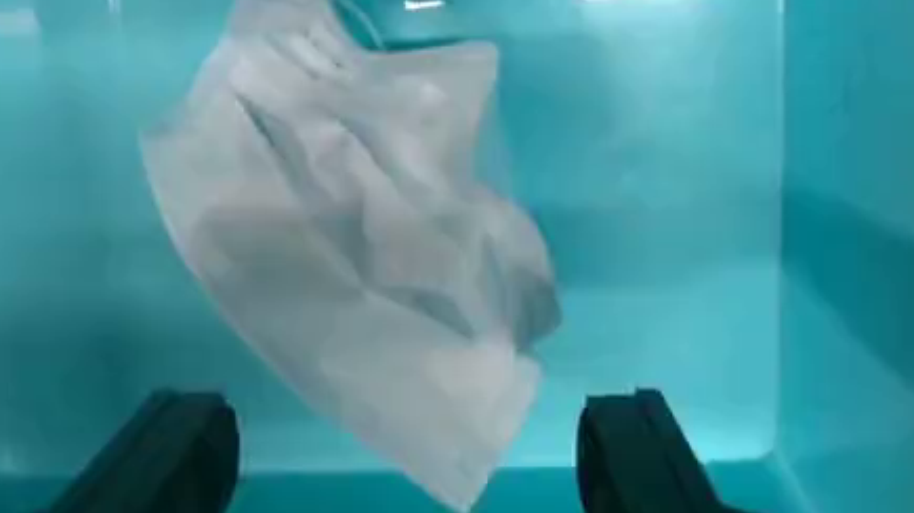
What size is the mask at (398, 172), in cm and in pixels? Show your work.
Actual span ≈ 11.8 cm
Edges: (280, 377), (474, 42)
Span in the image = √((474 - 280)² + (377 - 42)²) = 387 px
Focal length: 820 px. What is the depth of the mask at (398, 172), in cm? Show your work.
Distance from the camera = focal length × actual span / span in the image = 820 × 11.8 / 387 = 25.0 cm
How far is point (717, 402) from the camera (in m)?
0.29
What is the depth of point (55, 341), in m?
0.30
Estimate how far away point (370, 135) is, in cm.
26.1
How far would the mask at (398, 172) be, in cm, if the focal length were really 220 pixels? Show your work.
Distance from the camera = focal length × actual span / span in the image = 220 × 11.8 / 387 = 6.7 cm
